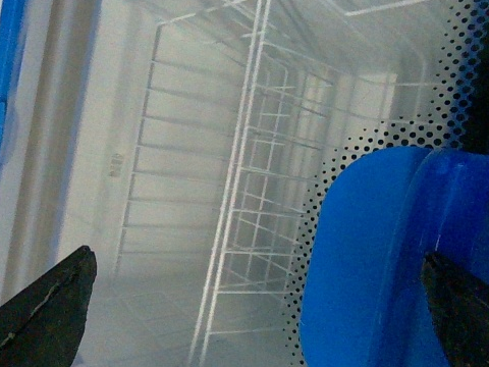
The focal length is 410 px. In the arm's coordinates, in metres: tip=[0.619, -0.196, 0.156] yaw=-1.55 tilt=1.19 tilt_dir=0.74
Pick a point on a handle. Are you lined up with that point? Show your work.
Handle: pixel (372, 273)
Going straight down, the gripper lands at: (341, 268)
Offset right in the image ≈ 0.010 m
Offset up in the image ≈ -0.001 m
Image right, in the arm's axes = (cos(yaw), sin(yaw)) = (cos(-1.55), sin(-1.55)) = (0.021, -1.000)
Image up, in the arm's axes = (-sin(yaw), cos(yaw)) = (1.000, 0.021)
Move = offset right * image right + offset up * image up = 0.010 * (0.021, -1.000) + (-0.001) * (1.000, 0.021) = (-0.001, -0.010) m
Goal = tip + move = (0.619, -0.196) + (-0.001, -0.010) = (0.618, -0.206) m
Distance to move = sqrt((-0.001)^2 + (-0.010)^2) = 0.010 m
Lined up (within 0.02 m)? 0.010 < 0.02, so yes
